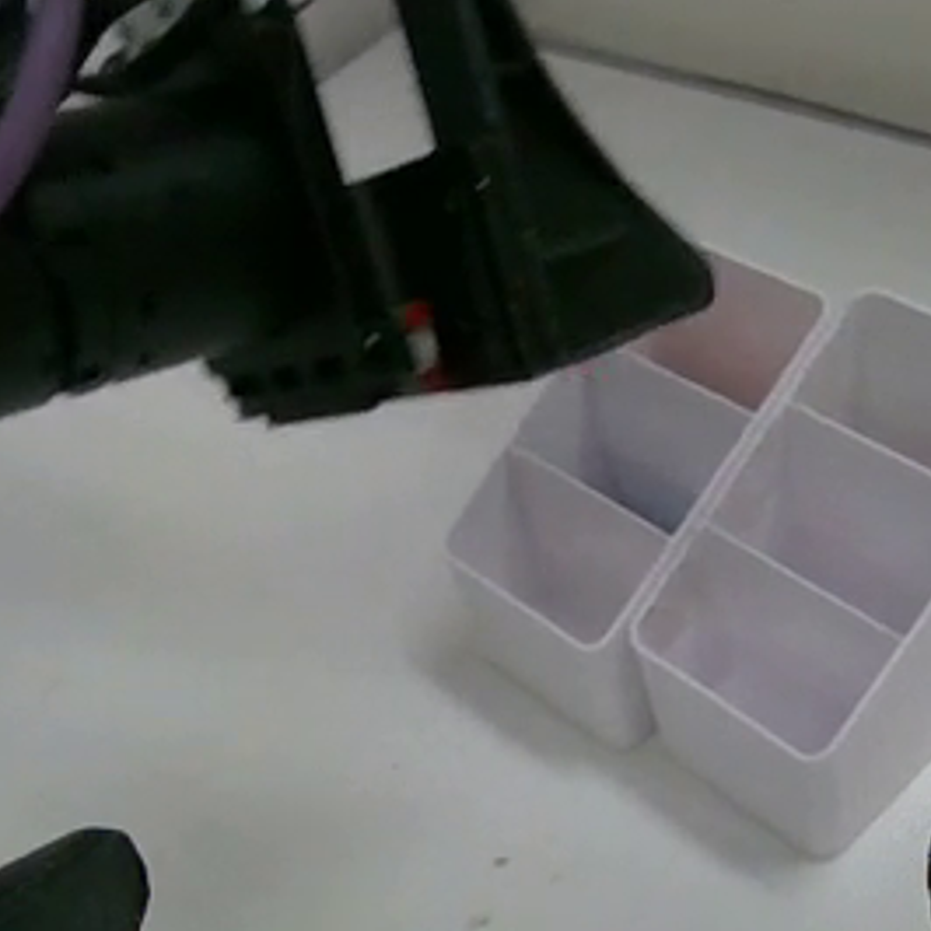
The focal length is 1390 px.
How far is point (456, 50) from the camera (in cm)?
27.4
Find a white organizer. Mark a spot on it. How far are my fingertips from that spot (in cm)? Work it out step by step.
Where the fingertips would meet: pixel (532, 850), depth ≈ 14.9 cm
White organizer: pixel (726, 547), depth ≈ 50.5 cm
Forward = object depth − fingertip depth = 50.5 − 14.9 = 35.6 cm
Right of the fingertips ≈ 5.8 cm
Down from the fingertips ≈ -6.4 cm
Straight-line distance = √(forward² + right² + down²) = √(35.6² + 5.8² + (-6.4)²) = 36.6 cm
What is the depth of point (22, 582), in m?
0.698
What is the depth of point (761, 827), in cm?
53.2
